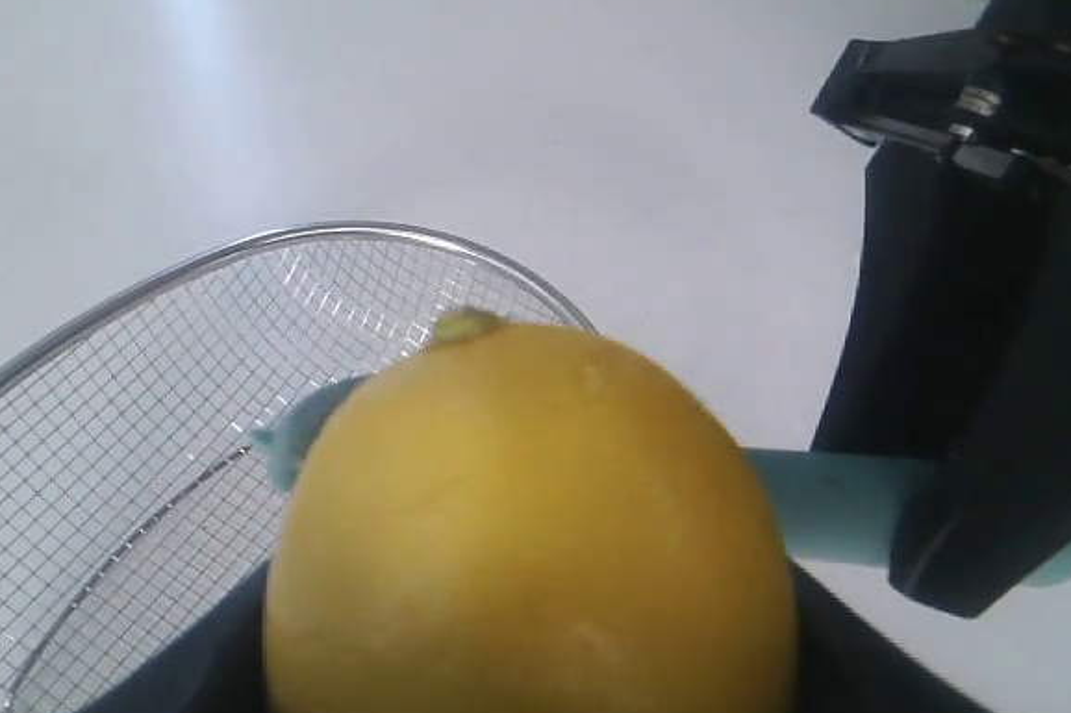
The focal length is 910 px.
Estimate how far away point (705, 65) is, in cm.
53.1
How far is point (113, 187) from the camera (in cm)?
43.6
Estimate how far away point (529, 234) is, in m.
0.441
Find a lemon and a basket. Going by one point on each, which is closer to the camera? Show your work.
Lemon: pixel (532, 637), depth ≈ 7.9 cm
Basket: pixel (100, 493), depth ≈ 33.0 cm
Depths: 7.9 < 33.0
Closer to the camera: lemon
